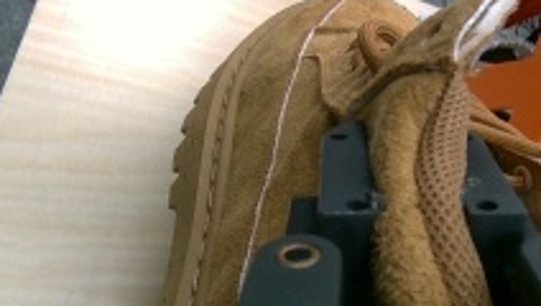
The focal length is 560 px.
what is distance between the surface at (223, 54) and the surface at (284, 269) 28.9 cm
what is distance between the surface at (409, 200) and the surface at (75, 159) 21.2 cm
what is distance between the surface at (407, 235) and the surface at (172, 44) 27.9 cm
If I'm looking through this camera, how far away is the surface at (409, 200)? 8.3 cm
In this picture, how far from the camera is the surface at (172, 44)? 33.6 cm
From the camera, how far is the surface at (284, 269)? 6.9 cm
